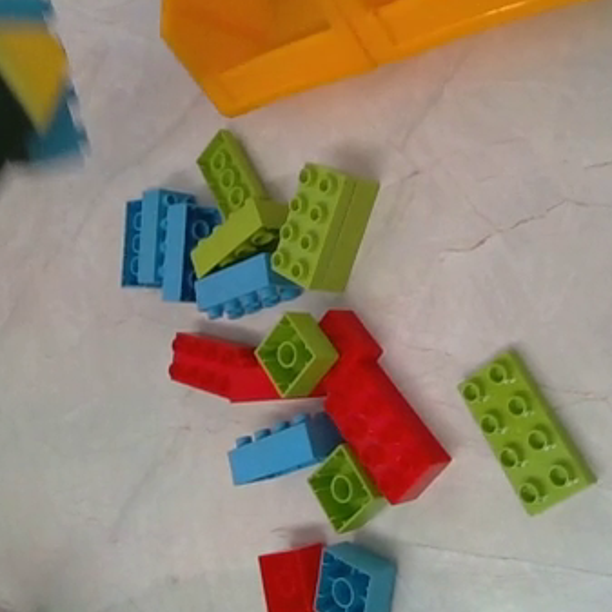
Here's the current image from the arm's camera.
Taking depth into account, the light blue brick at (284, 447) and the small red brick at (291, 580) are 7 cm apart.
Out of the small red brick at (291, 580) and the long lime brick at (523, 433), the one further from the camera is the small red brick.
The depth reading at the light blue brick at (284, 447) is 37 cm.
